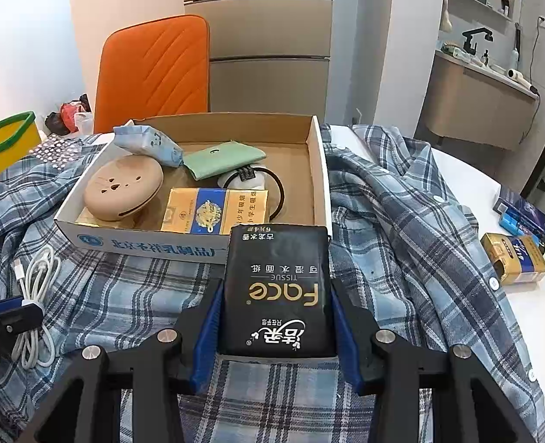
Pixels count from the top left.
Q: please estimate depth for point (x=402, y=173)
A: 28.5 cm
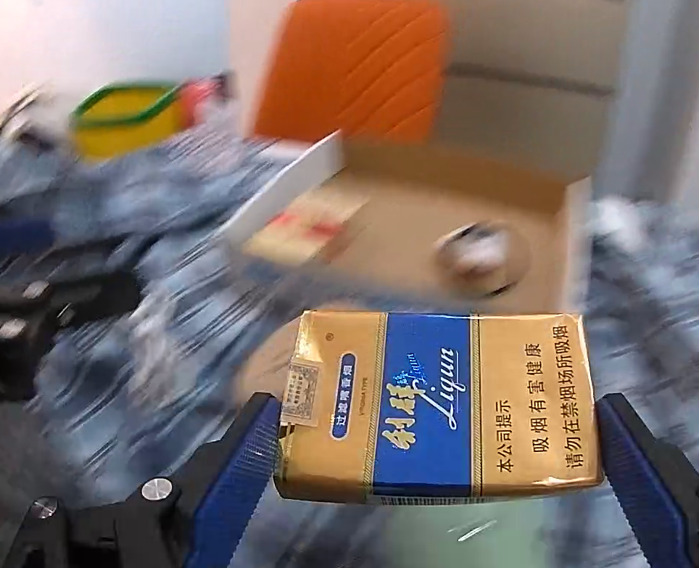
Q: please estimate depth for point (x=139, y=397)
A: 23.4 cm
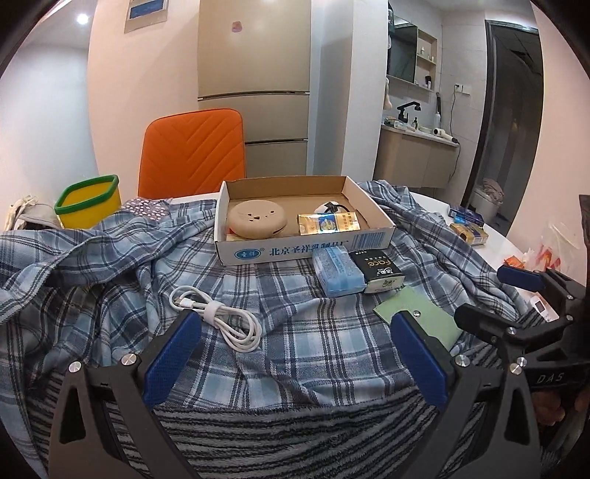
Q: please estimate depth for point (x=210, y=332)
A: 18.9 cm
